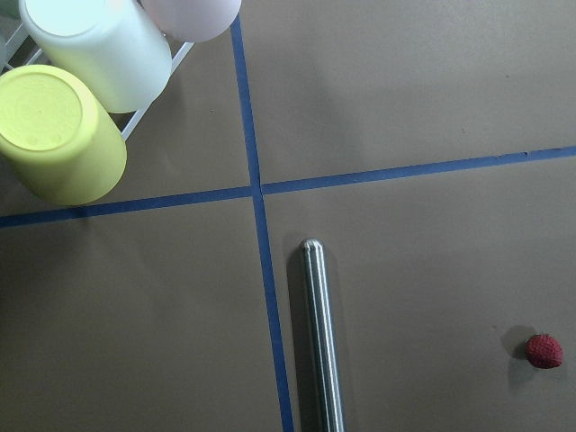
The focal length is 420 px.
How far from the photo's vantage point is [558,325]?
0.398 meters

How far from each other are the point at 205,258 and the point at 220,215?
0.136ft

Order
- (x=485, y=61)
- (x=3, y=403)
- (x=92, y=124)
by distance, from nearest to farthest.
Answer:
(x=92, y=124), (x=3, y=403), (x=485, y=61)

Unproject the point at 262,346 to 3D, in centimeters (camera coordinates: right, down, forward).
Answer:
(-2.4, 11.6, 37.7)

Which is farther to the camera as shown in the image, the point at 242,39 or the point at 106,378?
the point at 242,39

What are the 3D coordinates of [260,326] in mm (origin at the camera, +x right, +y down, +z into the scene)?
(-25, 97, 378)

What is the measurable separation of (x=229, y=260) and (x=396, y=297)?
0.517ft

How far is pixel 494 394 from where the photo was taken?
0.391 meters

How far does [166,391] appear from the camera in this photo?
369 millimetres

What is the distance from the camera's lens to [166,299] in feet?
1.225

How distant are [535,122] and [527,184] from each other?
0.061 m

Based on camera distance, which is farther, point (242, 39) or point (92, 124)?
point (242, 39)

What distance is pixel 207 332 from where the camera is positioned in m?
0.374

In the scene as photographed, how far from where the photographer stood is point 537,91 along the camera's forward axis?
1.343ft

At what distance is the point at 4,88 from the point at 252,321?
0.837ft

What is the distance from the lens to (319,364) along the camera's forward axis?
367mm

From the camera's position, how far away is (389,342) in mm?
386

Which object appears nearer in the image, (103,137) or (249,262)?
(103,137)

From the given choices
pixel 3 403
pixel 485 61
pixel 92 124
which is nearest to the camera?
pixel 92 124

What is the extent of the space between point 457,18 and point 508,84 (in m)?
0.081

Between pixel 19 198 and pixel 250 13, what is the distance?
10.54 inches

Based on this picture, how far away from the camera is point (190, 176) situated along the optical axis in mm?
381

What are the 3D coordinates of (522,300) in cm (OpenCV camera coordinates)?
(22.2, 7.8, 39.7)
